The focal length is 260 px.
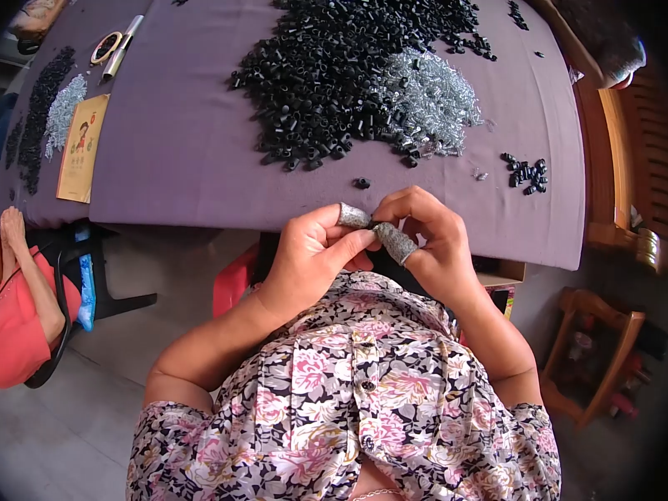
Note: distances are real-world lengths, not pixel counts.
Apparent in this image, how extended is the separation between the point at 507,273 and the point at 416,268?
796 mm

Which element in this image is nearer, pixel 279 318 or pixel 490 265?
pixel 279 318

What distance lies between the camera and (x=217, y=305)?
34.4cm

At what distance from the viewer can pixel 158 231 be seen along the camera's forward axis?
0.83 meters

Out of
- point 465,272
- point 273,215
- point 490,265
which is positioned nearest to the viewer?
point 465,272

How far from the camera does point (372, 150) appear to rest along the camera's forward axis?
292 millimetres

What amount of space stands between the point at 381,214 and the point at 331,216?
0.05 meters

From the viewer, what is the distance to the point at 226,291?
13.87 inches

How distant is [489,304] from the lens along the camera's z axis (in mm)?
235

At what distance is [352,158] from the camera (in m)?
0.29

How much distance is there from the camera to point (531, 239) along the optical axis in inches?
12.48

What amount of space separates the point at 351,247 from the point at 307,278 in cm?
5.0

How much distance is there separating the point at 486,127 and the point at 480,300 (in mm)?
252

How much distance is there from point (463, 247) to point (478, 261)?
74.5 cm

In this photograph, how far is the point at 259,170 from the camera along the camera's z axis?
290mm

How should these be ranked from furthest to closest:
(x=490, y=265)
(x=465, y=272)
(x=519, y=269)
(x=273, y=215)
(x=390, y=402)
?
(x=490, y=265)
(x=519, y=269)
(x=273, y=215)
(x=465, y=272)
(x=390, y=402)

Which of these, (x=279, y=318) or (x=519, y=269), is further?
(x=519, y=269)

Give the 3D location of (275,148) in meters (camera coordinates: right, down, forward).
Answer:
(-0.066, -0.120, 0.277)

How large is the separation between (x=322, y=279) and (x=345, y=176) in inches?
5.40

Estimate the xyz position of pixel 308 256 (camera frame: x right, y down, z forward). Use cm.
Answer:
(-2.2, 0.5, 22.2)

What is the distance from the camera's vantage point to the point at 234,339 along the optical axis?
0.23 meters

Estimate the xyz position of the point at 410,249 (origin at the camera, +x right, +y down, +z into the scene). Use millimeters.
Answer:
(68, -1, 221)
